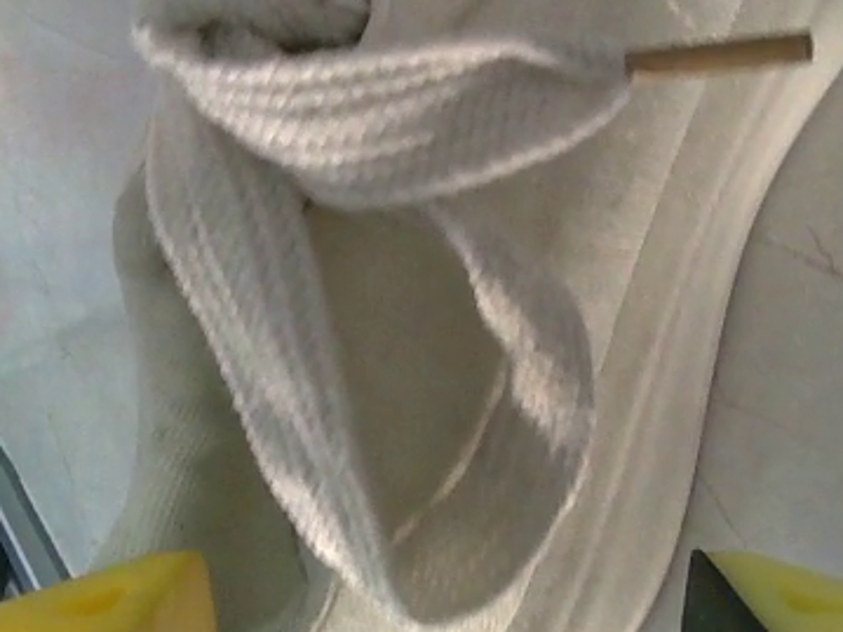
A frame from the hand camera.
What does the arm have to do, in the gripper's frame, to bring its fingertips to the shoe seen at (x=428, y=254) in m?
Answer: left 0.002, up 0.024 and forward 0.030
